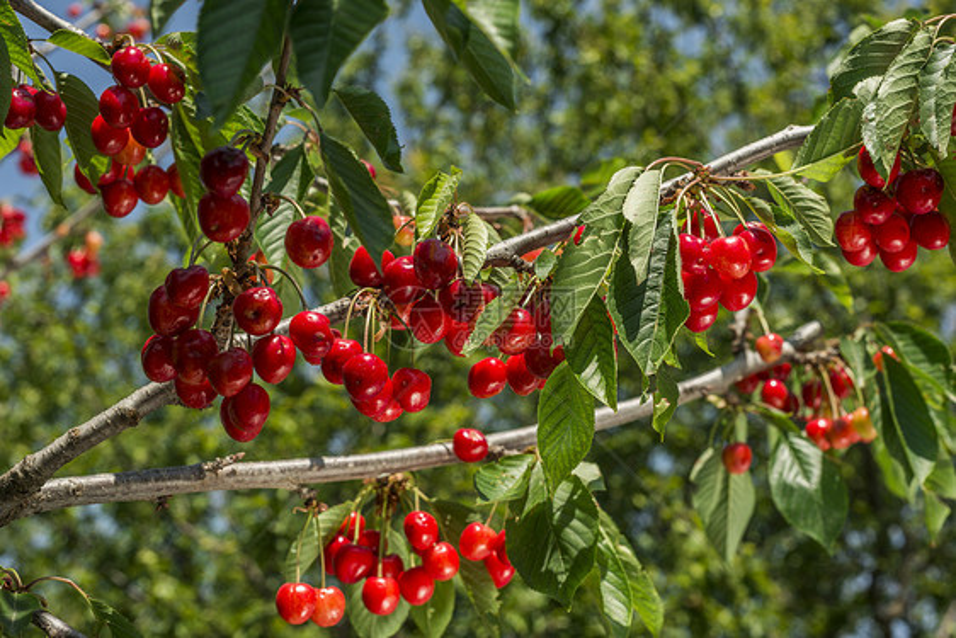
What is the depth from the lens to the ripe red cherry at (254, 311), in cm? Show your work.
Edges: (232, 311), (283, 311)
True size across the view ≈ 2.3 cm
Size in the image = 283 - 232 = 51 px
Focal length ≈ 2040 px
Distance = focal length * true size / size in the image = 2040 * 2.3 / 51 = 92.0 cm
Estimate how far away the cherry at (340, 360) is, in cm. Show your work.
Edges: (353, 339), (327, 381)
True size across the view ≈ 2.4 cm
Size in the image = sqrt((353 - 327)^2 + (381 - 339)^2) = 49 px
Distance = focal length * true size / size in the image = 2040 * 2.4 / 49 = 99.9 cm
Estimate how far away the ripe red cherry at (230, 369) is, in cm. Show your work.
Edges: (230, 348), (230, 397)
True size across the view ≈ 2.3 cm
Size in the image = 397 - 348 = 49 px
Distance = focal length * true size / size in the image = 2040 * 2.3 / 49 = 95.8 cm
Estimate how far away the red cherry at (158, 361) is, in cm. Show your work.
Edges: (158, 335), (158, 383)
True size across the view ≈ 2.2 cm
Size in the image = 383 - 335 = 48 px
Distance = focal length * true size / size in the image = 2040 * 2.2 / 48 = 93.5 cm
